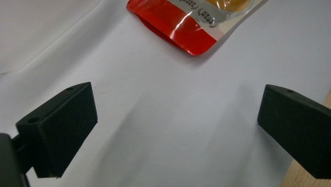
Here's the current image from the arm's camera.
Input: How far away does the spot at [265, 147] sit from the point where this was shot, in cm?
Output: The camera is 9.7 centimeters from the spot at [265, 147].
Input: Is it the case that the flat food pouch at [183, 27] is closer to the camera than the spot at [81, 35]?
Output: Yes.
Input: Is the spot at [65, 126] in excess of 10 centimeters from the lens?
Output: No.
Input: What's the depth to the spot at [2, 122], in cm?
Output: Approximately 13.2 centimeters.
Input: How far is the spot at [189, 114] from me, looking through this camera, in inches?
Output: It's 4.4 inches away.
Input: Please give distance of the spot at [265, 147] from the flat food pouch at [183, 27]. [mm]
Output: Estimated: 94 millimeters.
